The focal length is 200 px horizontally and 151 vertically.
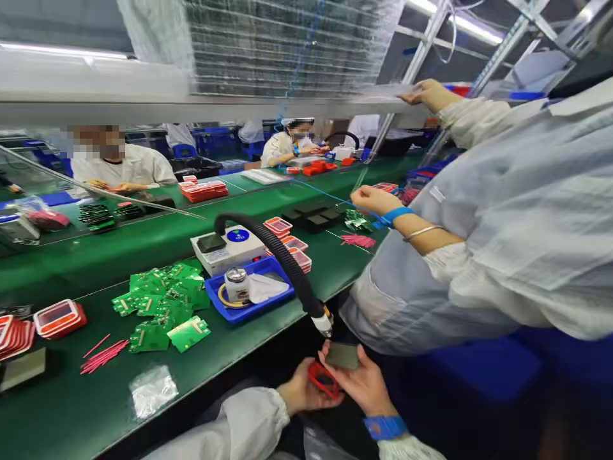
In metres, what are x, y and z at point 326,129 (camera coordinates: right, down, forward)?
(0.349, -2.532, 4.109)

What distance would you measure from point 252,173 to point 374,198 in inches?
40.03

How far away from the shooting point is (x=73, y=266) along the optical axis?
1.729 ft

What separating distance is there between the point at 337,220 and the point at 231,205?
120.7 centimetres

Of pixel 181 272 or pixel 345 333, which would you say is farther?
pixel 345 333

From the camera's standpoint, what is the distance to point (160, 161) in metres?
0.939

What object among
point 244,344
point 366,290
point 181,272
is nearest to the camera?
point 244,344

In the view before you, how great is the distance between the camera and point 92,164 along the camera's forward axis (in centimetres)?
77.3

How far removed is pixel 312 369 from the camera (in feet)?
1.525

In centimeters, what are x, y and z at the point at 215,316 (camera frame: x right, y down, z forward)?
(-20.2, 25.8, 42.4)

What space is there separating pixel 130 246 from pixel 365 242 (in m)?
0.828

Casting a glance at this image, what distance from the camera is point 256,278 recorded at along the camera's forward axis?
1.666 feet

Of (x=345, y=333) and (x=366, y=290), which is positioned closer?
(x=366, y=290)

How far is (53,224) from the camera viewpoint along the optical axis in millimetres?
556

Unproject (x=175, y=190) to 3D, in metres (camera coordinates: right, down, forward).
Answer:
(-0.747, -0.308, 1.045)

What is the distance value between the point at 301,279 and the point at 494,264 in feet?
0.718

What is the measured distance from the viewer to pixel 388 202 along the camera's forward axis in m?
0.408

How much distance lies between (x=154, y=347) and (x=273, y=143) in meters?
1.552

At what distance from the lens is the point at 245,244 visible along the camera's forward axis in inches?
19.95

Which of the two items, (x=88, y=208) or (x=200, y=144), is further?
(x=200, y=144)

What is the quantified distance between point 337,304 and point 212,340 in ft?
1.531

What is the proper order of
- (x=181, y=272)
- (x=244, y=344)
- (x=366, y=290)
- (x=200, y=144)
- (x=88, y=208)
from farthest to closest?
1. (x=200, y=144)
2. (x=88, y=208)
3. (x=366, y=290)
4. (x=181, y=272)
5. (x=244, y=344)

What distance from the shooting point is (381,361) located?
82.9 cm
